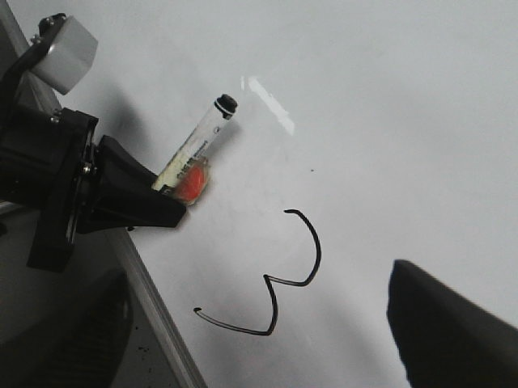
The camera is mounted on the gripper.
TCP approach distance the marker:
18 centimeters.
gripper tip distance to the whiteboard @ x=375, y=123:
18 centimeters.
the marker sideways distance from gripper:
Left: 5 centimeters.
